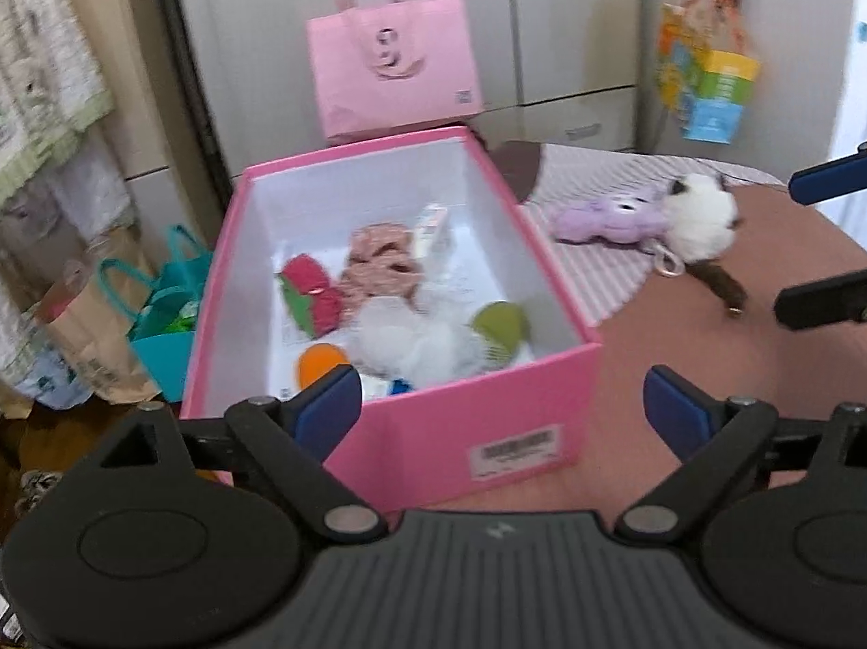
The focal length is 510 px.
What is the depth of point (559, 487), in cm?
28.2
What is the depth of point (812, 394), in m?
0.32
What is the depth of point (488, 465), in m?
0.26
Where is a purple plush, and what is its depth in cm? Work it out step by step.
Position in the image: (615, 218)
Opposite edges: (553, 219), (665, 219)
Apparent span = 665 - 553 = 112 px
Real span ≈ 10.4 cm
Depth = focal length × real span / apparent span = 510 × 10.4 / 112 = 47.4 cm
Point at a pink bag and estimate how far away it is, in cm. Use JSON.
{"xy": [395, 67], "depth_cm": 92.8}
